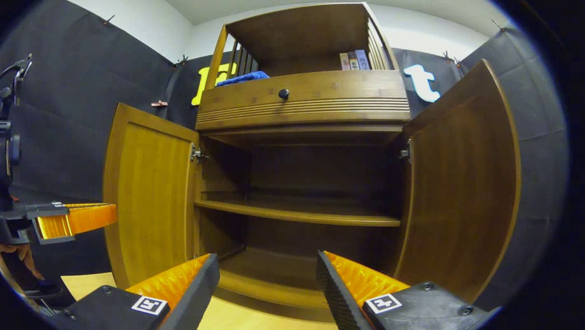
What's the depth of the spot at pixel <266, 151> in this frame in cm? No need to be exact.

89 centimeters.

Which one is less deep in the scene, the spot at pixel <425, 155> or the spot at pixel <259, 269>?

The spot at pixel <425, 155>.

The spot at pixel <425, 222> or the spot at pixel <402, 244>, which one's closer?

The spot at pixel <425, 222>.

What's the camera depth reading for the spot at pixel <152, 246> in cm? No need to be exact.

38 centimeters.

What's the camera depth reading for the spot at pixel <419, 240> in cm? No need to be exact.

28 centimeters.

How far is the spot at pixel <402, 244> located from the spot at pixel <425, 222> in cm? No need to be exact.

10 centimeters.

What's the as-the-crow-flies distance from the spot at pixel <419, 240> to the spot at pixel <425, 155> in cm? No need to be exact.

16 centimeters.

